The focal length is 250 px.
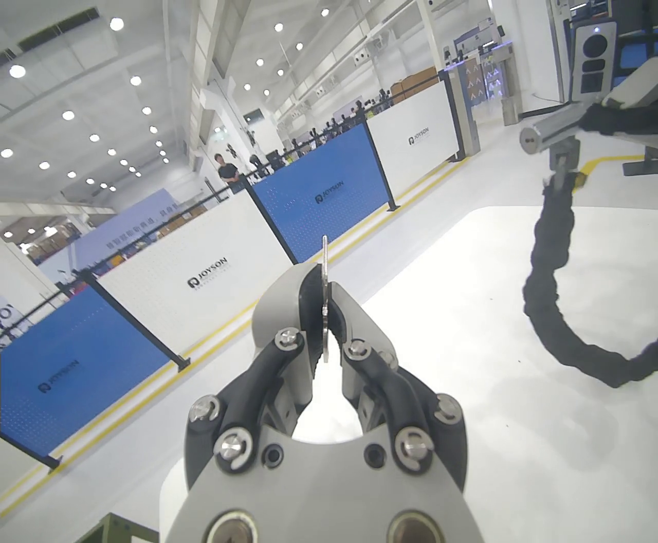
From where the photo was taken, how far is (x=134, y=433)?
1883 millimetres

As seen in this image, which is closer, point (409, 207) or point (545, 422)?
point (545, 422)

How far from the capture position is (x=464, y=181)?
9.043 ft

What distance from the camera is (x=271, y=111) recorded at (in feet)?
18.484

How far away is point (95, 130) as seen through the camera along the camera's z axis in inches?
173.13

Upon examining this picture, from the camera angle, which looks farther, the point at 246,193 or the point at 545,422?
the point at 246,193

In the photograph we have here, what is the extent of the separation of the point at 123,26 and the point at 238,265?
4.516 meters

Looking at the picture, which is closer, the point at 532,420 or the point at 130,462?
the point at 532,420

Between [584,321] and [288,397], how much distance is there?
0.445 m

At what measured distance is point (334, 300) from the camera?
11.4 cm

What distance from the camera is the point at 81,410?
6.667 ft

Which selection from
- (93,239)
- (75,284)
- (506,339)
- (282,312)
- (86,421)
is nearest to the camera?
(282,312)

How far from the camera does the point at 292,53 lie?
507.2 cm

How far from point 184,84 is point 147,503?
6631mm

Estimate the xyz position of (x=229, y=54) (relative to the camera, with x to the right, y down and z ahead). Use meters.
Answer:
(-1.869, -4.440, 4.514)

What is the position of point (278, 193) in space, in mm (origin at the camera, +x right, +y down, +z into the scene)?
(-477, -913, 2494)

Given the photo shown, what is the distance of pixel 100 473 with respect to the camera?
1687 millimetres

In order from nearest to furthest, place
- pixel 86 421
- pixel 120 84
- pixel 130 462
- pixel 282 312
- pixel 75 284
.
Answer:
1. pixel 282 312
2. pixel 130 462
3. pixel 75 284
4. pixel 86 421
5. pixel 120 84

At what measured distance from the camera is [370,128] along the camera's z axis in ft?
8.990

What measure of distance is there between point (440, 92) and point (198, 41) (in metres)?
4.550

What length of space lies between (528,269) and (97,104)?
261.48 inches

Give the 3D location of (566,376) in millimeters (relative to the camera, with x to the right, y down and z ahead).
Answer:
(297, 116, 281)

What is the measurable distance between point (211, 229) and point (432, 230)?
6.693ft
